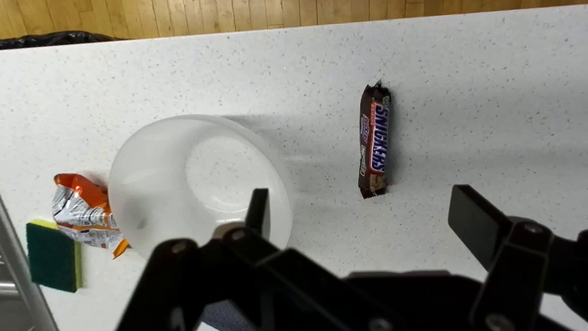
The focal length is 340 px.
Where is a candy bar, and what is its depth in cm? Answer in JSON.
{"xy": [374, 143], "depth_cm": 36.4}
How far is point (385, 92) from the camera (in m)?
0.35
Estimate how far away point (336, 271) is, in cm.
46.9
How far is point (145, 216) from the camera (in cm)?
42.3
